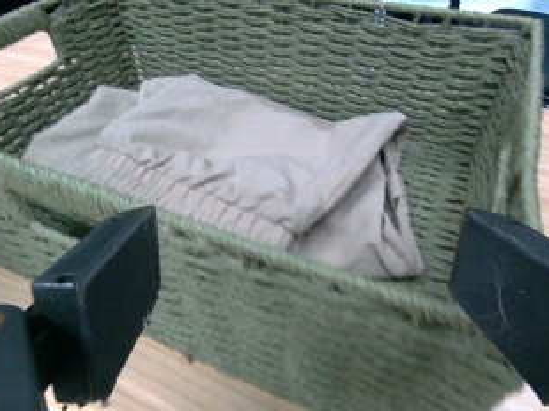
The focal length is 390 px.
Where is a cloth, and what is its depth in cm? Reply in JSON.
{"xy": [247, 167], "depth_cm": 28.1}
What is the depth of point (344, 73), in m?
0.34
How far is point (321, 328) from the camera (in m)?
0.14
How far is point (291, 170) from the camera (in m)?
0.29
